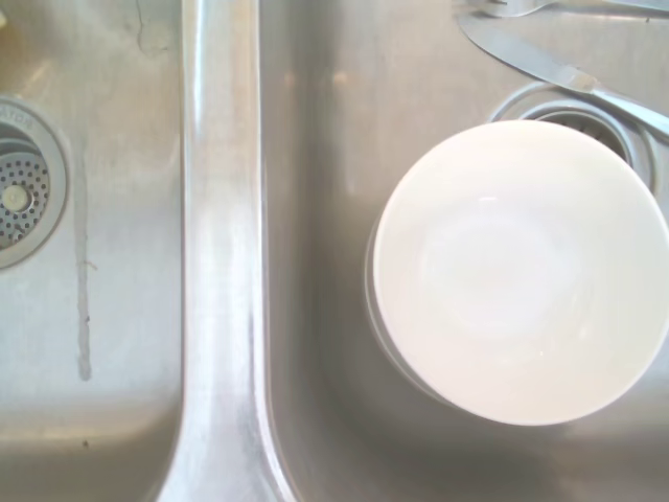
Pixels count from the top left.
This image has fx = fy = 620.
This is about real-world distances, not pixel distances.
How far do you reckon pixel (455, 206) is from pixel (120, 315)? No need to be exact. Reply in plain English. A string stretched from pixel (455, 206) to pixel (120, 315) would measure 22 cm.
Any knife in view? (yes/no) yes
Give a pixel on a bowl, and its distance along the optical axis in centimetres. (517, 272), 33 cm
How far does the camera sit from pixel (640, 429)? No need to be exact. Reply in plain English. Pixel (640, 429) has a depth from the camera of 40 cm.
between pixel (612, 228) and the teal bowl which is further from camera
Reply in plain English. I can't answer that: there isn't a teal bowl in the photo.
